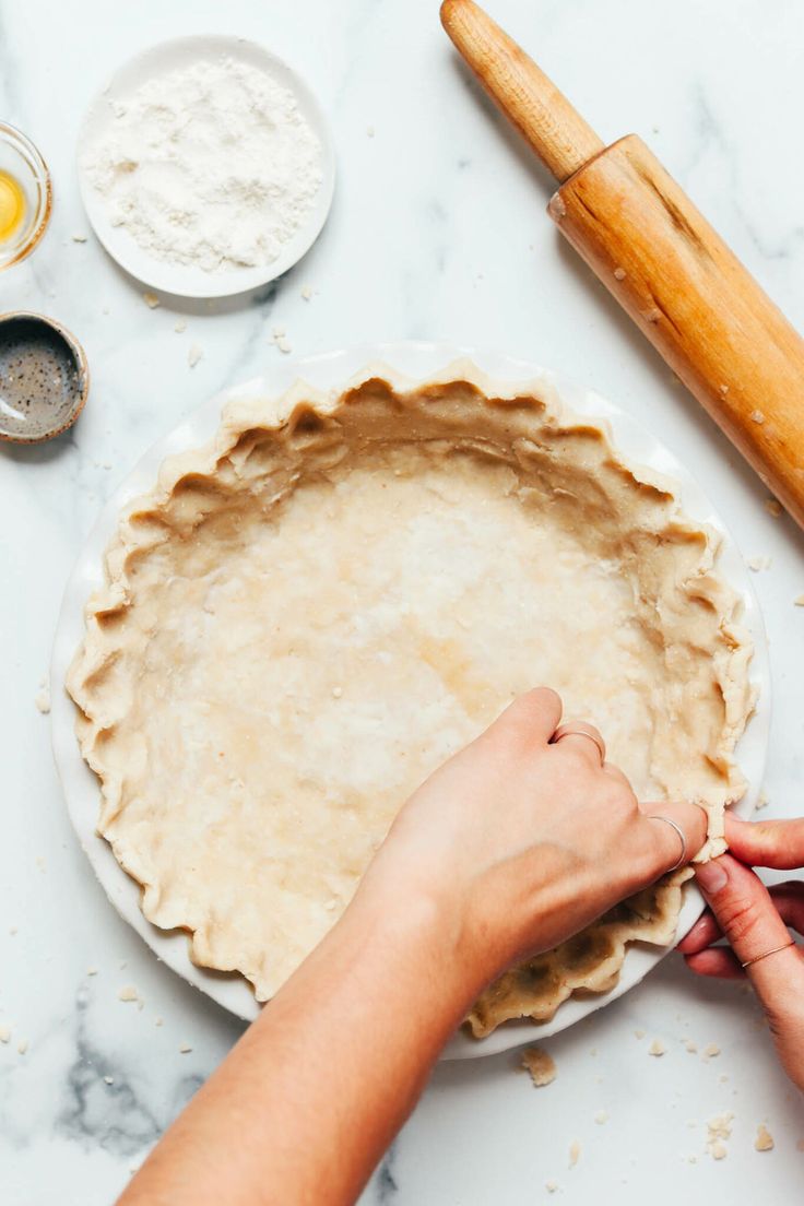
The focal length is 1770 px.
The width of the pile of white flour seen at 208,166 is 0.093 metres.
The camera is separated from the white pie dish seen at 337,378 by 0.667 metres.
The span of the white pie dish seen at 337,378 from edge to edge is 0.266 metres.
